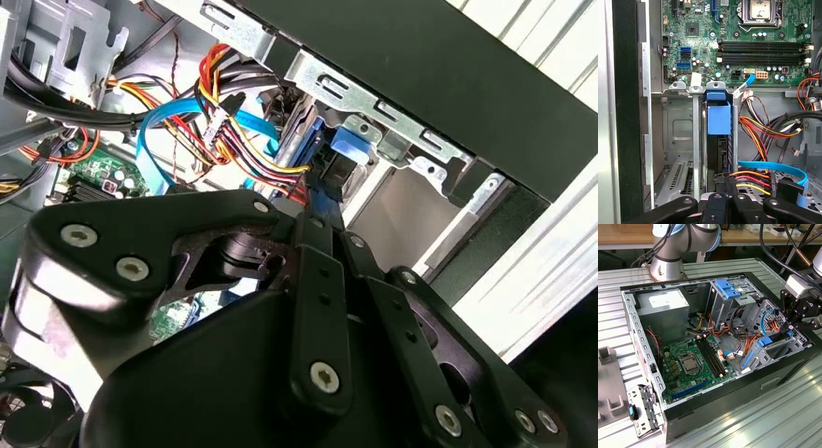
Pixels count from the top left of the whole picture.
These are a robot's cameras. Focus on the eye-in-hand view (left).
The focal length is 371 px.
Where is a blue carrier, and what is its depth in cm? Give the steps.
Location: (345, 154)
Opposite edges: (333, 135), (371, 157)
Span in the image = sqrt((371 - 333)^2 + (157 - 135)^2) = 44 px
Real span ≈ 1.9 cm
Distance from the camera = focal length * real span / span in the image = 371 * 1.9 / 44 = 16.0 cm
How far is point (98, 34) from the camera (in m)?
0.23
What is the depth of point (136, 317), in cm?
6.8
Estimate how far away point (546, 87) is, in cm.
13.5
